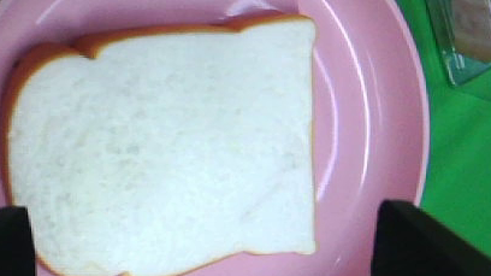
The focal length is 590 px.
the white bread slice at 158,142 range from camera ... 231 mm
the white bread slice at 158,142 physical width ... 126 mm
